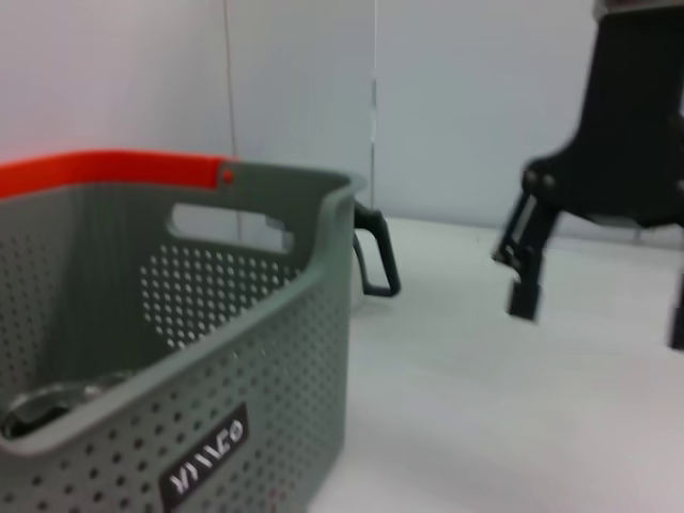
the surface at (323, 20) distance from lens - 79.5 cm
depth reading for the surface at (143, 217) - 49.8 cm
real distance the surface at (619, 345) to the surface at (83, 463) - 49.6 cm
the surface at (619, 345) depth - 58.7 cm
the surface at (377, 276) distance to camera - 75.6 cm
